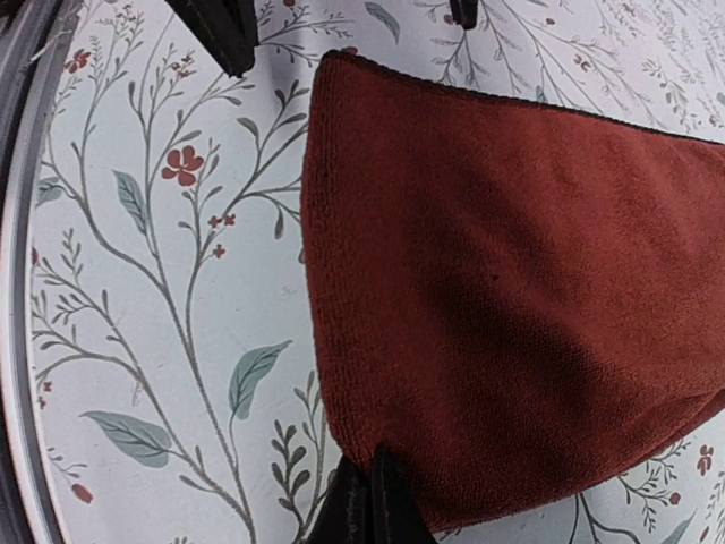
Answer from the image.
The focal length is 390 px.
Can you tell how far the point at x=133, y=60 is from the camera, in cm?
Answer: Estimated at 13.1 cm.
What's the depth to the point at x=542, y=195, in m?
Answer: Its depth is about 0.128 m.
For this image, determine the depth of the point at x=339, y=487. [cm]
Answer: Looks like 7.3 cm.
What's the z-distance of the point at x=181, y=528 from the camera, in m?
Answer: It's 0.095 m away.
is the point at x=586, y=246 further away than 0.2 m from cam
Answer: No
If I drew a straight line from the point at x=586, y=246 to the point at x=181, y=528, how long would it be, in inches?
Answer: It's about 6.7 in.
